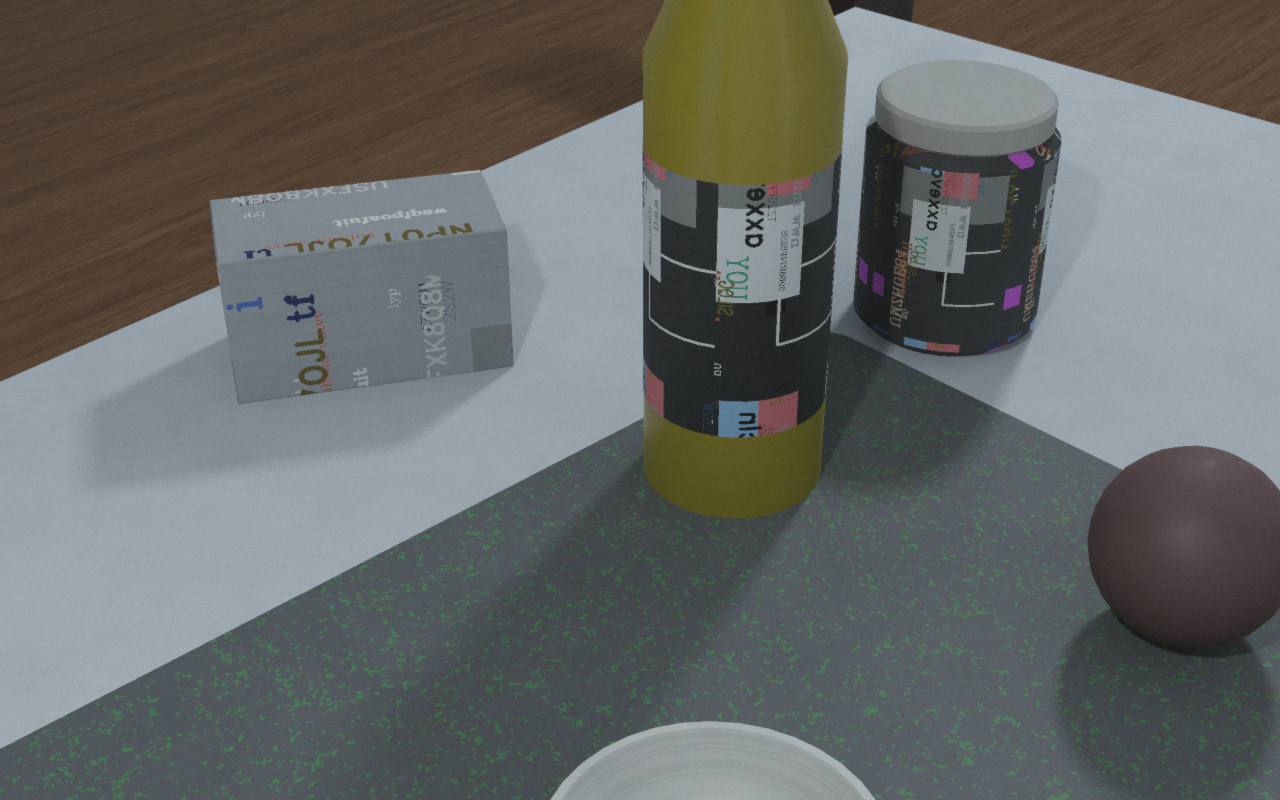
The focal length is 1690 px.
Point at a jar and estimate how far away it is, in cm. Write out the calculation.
Location: (956, 206)
Edges: (941, 355), (971, 61)
Size in the image = sqrt((971 - 941)^2 + (355 - 61)^2) = 296 px
Actual size: about 13.9 cm
Depth = focal length * actual size / size in the image = 1690 * 13.9 / 296 = 79.4 cm
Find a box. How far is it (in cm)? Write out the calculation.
Location: (363, 284)
Edges: (222, 302), (508, 263)
Size in the image = sqrt((508 - 222)^2 + (302 - 263)^2) = 289 px
Actual size: about 12.7 cm
Depth = focal length * actual size / size in the image = 1690 * 12.7 / 289 = 74.3 cm
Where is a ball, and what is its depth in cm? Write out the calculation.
Location: (1189, 546)
Edges: (1184, 446), (1184, 647)
Size in the image = 647 - 446 = 201 px
Actual size: about 7.1 cm
Depth = focal length * actual size / size in the image = 1690 * 7.1 / 201 = 59.7 cm
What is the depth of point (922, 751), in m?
0.582
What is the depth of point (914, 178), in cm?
75.7
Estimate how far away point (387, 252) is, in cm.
74.8
